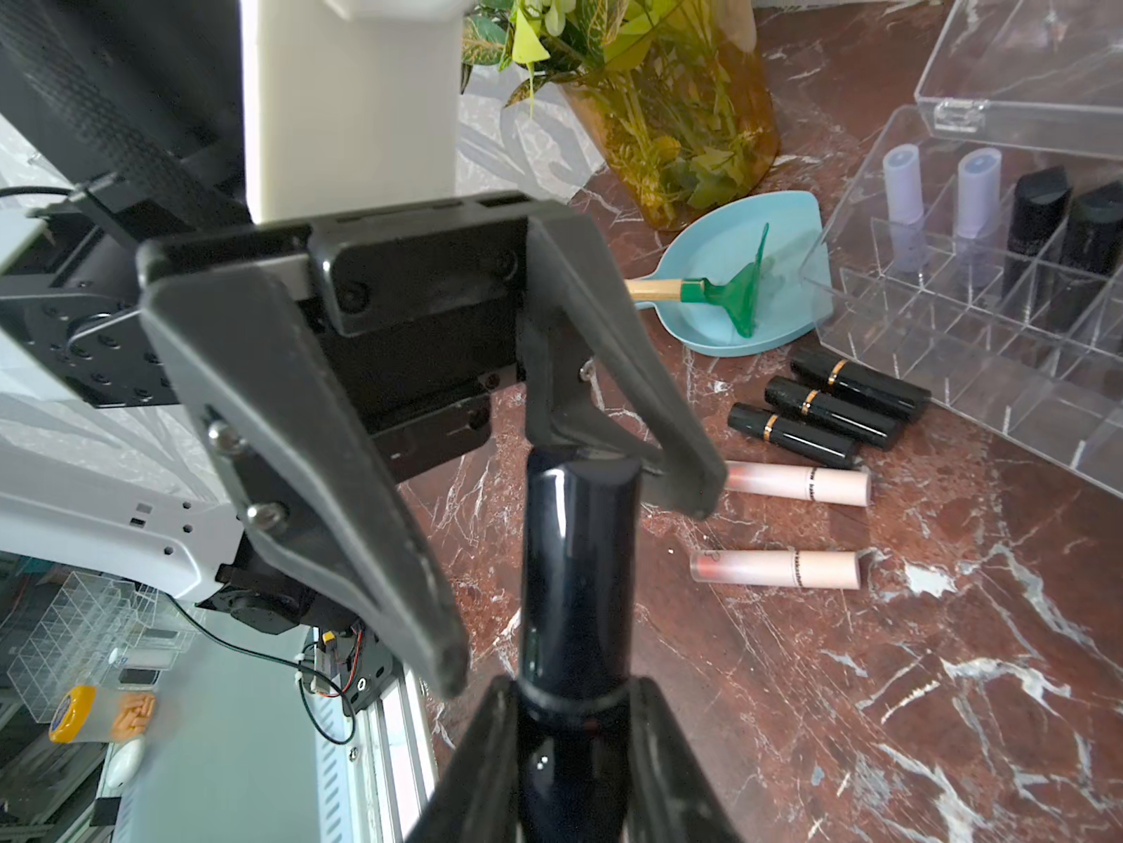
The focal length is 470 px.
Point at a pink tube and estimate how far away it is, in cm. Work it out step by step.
Pixel: (792, 569)
Opposite edges: (690, 565), (858, 570)
Apparent size = √((858 - 690)² + (570 - 565)²) = 168 px
Real size ≈ 9.2 cm
Distance = focal length · real size / apparent size = 470 · 9.2 / 168 = 25.7 cm
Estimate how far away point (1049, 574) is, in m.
0.219
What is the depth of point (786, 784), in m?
0.240
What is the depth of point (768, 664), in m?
0.268
